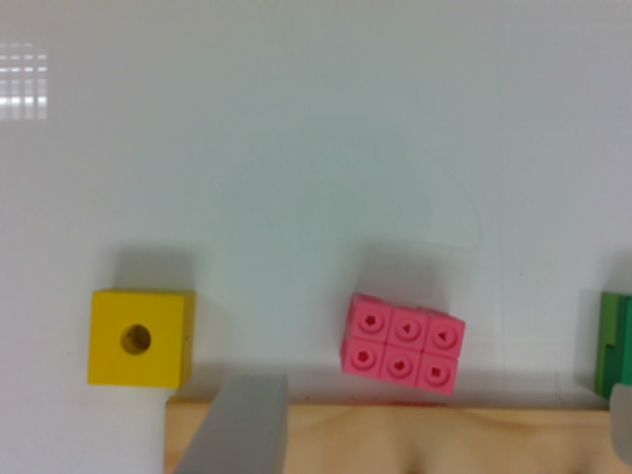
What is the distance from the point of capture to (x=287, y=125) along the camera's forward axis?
0.357 metres

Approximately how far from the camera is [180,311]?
329mm

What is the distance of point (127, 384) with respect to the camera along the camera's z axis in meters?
0.328

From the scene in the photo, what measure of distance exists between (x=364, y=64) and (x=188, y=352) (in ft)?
0.642

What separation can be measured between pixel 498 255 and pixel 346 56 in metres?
0.147

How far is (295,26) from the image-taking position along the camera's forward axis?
0.357 meters

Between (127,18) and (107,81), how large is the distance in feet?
0.127

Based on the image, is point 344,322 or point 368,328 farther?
point 344,322

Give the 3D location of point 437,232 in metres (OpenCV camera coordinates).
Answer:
(0.071, -0.002, 0.357)

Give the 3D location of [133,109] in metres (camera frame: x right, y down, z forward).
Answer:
(-0.108, -0.074, 0.356)

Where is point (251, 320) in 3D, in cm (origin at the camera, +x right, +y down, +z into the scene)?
(-3.9, 5.0, 35.6)

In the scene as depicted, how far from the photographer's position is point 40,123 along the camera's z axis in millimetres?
356

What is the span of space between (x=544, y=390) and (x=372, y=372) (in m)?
0.111

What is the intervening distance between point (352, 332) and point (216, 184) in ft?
0.389

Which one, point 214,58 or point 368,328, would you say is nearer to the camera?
point 368,328

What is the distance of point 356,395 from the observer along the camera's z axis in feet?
1.168

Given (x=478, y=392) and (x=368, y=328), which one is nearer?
(x=368, y=328)

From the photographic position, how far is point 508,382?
14.03 inches

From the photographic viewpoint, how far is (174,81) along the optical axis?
0.357 metres

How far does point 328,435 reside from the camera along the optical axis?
33.8 centimetres

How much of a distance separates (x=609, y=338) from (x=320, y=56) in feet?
0.759
